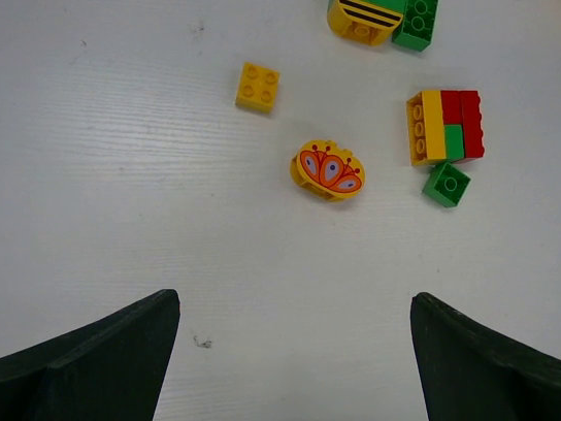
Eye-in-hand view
Q1. To reach the small yellow brick at (259, 85), which way would the small green brick at (453, 131) need to slide across the image, right or left?
A1. left

Q2. Would moving the gripper ahead by 10 cm carry its fingertips past the small green brick at (453, 131)?
A2. no

